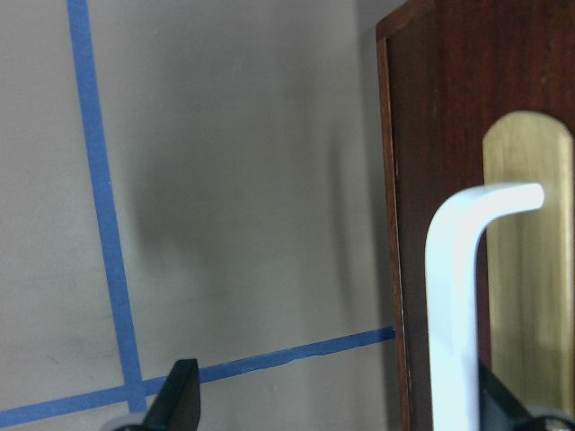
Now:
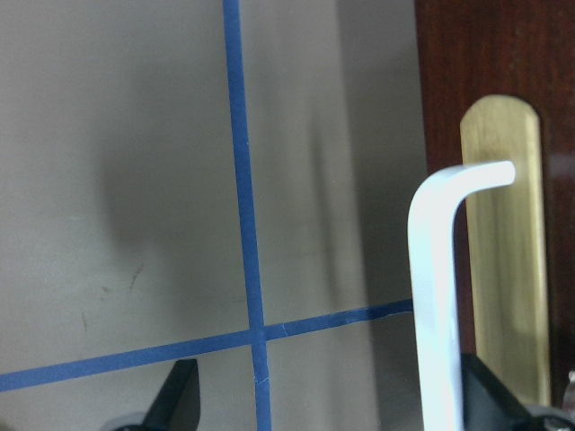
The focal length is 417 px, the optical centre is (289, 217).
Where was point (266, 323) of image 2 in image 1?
[144, 377]
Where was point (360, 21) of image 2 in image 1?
[242, 38]
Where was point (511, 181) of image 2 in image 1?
moved
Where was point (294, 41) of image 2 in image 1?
[160, 65]
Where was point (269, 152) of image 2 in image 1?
[136, 190]
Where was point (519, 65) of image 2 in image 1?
moved
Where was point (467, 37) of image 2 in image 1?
moved
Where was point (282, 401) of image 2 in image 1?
out of view
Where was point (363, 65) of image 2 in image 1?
[248, 87]
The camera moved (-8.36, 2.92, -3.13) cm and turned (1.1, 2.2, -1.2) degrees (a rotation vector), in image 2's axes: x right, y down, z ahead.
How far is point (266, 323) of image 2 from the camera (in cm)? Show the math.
Same point in image 1: (144, 377)
Lens distortion: small
Without the rotation = (144, 377) rotated by (-1.1, -2.2, 1.2) degrees = (121, 385)
Parallax in x = 121 − 266 = -145 px
Pixels from centre = 121 − 289 = -168 px
Depth = (focal length × move right − pixels from centre × move ahead) / parallax = (417 × (-8.36) − (-168) × (-3.13)) / (-145) = (-3486.12 − 525.84) / (-145) = -4011.96 / (-145) = 27.7 cm
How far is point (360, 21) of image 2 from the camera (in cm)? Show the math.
Same point in image 1: (242, 38)
Lens distortion: small
Without the rotation = (242, 38) rotated by (-1.1, -2.2, 1.2) degrees = (230, 45)
Parallax in x = 230 − 360 = -130 px
Pixels from centre = 230 − 289 = -59 px
Depth = (focal length × move right − pixels from centre × move ahead) / parallax = (417 × (-8.36) − (-59) × (-3.13)) / (-130) = (-3486.12 − 184.67) / (-130) = -3670.79 / (-130) = 28.2 cm
